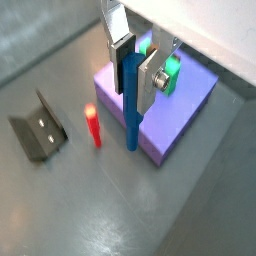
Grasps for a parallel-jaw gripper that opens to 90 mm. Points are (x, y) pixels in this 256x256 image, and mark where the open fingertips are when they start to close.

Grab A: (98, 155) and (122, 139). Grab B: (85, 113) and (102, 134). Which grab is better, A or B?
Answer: B

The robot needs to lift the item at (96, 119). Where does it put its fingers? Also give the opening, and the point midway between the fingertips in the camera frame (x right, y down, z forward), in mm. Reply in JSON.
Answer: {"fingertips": [[83, 128], [103, 120]], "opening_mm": 43, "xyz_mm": [-66, -6, 328]}

